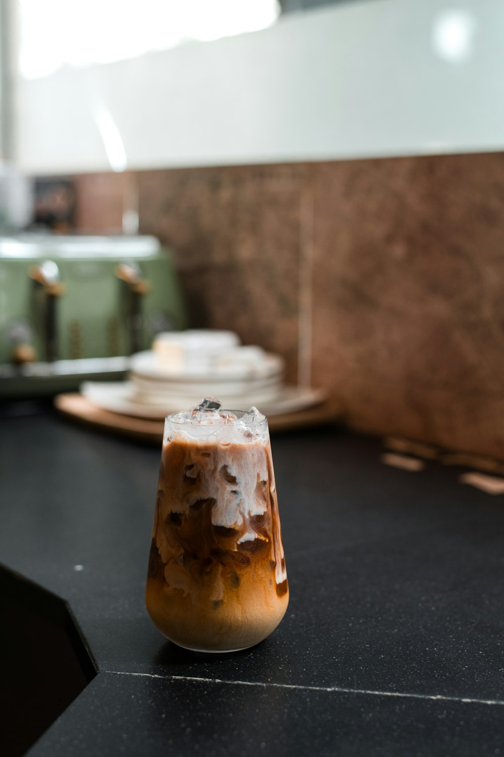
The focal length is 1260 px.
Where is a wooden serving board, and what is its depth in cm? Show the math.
Pixel: (156, 426)
Edge pixels: (54, 406), (336, 419)
Size in the image = sqrt((336 - 54)^2 + (419 - 406)^2) = 282 px
Physical size ≈ 28.6 cm
Distance from the camera = focal length * physical size / size in the image = 1260 * 28.6 / 282 = 127.8 cm
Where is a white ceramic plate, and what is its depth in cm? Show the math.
Pixel: (137, 409)
Edge pixels: (82, 393), (323, 400)
Size in the image = sqrt((323 - 82)^2 + (400 - 393)^2) = 241 px
Physical size ≈ 24.9 cm
Distance from the camera = focal length * physical size / size in the image = 1260 * 24.9 / 241 = 130.2 cm
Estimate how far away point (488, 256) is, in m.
1.125
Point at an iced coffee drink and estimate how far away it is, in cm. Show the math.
Pixel: (215, 531)
Edge pixels: (213, 400), (218, 649)
Size in the image = sqrt((218 - 213)^2 + (649 - 400)^2) = 249 px
Physical size ≈ 14.7 cm
Distance from the camera = focal length * physical size / size in the image = 1260 * 14.7 / 249 = 74.4 cm
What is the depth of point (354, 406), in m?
1.311
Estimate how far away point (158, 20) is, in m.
1.283
